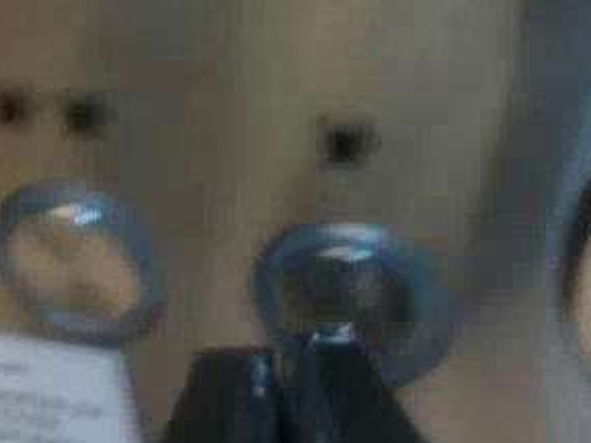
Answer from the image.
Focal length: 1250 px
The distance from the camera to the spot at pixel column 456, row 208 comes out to 115 mm.
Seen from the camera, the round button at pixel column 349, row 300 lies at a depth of 126 mm.
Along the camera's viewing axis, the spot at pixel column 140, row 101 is 118 mm out.
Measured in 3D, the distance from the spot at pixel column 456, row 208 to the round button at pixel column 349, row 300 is 17 mm.
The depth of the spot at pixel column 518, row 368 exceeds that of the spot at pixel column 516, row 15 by 22 mm.
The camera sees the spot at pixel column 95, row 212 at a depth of 129 mm.
